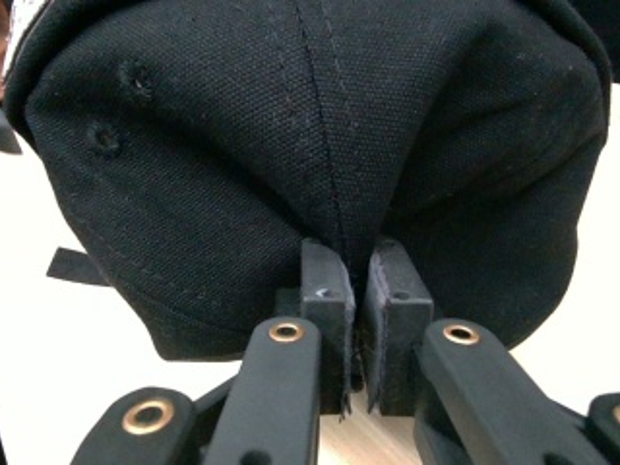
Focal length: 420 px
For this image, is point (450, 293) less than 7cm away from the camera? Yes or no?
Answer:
No
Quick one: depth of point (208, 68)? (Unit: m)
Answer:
0.08m
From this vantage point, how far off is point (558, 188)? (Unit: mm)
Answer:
117mm
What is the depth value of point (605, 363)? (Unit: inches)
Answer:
8in
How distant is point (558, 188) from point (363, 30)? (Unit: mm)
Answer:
74mm
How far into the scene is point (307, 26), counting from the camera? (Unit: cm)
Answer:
8cm
